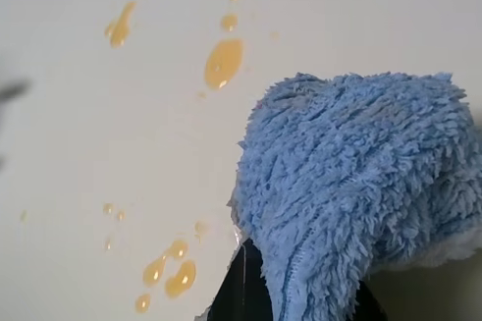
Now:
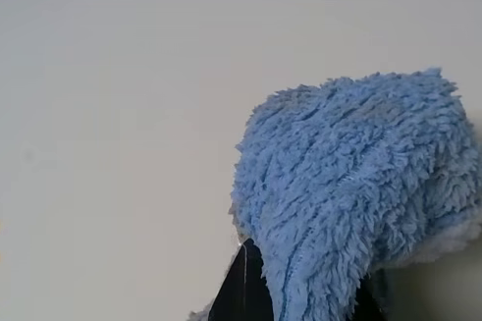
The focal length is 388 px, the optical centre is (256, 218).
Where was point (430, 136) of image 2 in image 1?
moved
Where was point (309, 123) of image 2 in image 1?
moved
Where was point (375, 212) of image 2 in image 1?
moved
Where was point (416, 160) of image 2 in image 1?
moved
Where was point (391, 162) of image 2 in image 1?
moved
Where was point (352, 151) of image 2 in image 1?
moved
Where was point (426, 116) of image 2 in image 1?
moved
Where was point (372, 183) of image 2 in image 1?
moved
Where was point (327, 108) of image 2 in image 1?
moved
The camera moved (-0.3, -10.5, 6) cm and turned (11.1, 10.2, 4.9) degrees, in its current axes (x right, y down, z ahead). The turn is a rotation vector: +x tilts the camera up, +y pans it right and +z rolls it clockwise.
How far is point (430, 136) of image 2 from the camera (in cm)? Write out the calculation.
Match in image 1: it moved, so can't triangulate
Depth ≈ 8.7 cm
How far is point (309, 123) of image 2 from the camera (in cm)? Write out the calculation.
Match in image 1: it moved, so can't triangulate
Depth ≈ 9.5 cm
